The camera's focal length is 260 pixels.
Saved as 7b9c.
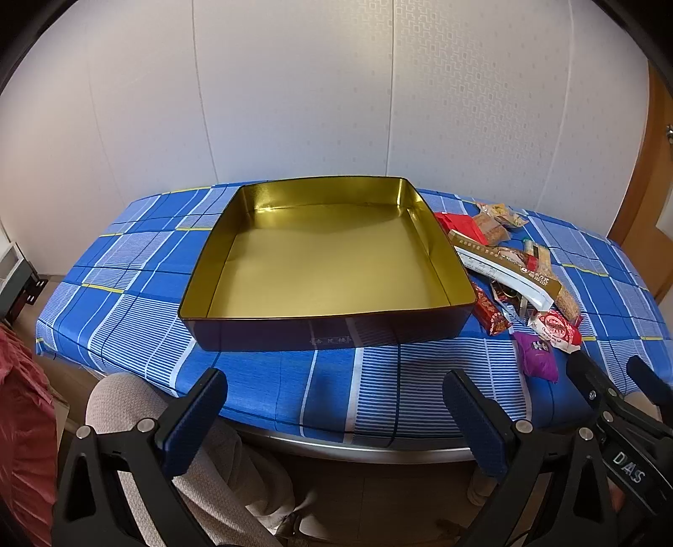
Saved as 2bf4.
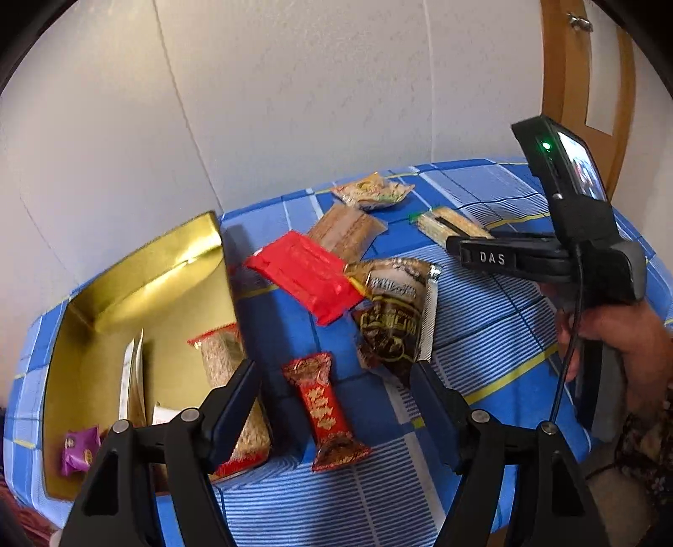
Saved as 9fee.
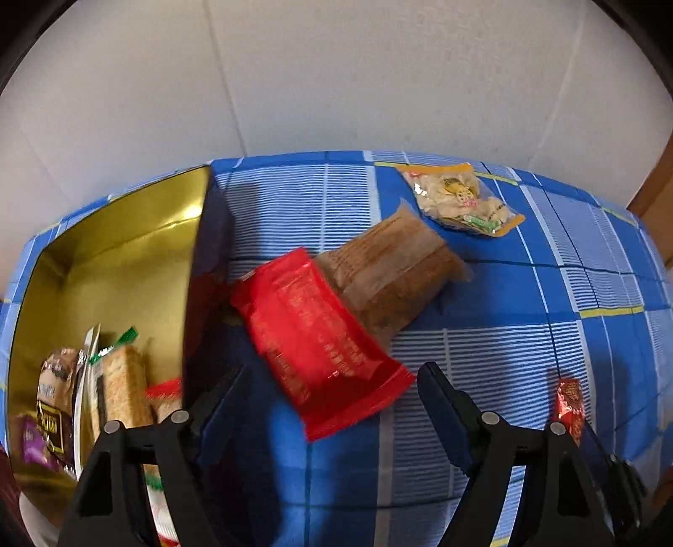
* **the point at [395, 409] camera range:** 12.9 centimeters.
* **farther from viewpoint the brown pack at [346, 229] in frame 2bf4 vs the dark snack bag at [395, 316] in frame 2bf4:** The brown pack.
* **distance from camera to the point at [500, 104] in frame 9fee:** 18.9 centimeters.
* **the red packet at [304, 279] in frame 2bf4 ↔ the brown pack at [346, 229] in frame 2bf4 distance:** 7.0 centimeters.
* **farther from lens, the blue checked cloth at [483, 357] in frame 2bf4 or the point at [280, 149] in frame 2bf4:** The point at [280, 149] in frame 2bf4.
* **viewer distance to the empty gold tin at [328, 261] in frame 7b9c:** 32.2 centimeters.
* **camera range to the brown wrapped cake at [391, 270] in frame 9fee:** 14.6 centimeters.
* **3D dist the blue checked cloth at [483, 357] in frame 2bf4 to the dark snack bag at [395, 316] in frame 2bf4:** 7.8 centimeters.
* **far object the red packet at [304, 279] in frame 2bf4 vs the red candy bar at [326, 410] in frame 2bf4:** The red packet.
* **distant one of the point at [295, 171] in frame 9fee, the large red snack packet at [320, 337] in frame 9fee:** The point at [295, 171] in frame 9fee.
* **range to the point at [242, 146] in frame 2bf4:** 32.2 centimeters.
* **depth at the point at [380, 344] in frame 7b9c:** 23.7 centimeters.
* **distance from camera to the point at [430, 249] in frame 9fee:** 14.5 centimeters.
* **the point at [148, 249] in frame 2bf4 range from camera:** 25.7 centimeters.
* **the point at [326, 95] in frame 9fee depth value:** 20.9 centimeters.
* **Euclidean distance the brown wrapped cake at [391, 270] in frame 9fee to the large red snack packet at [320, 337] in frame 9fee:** 5.6 centimeters.
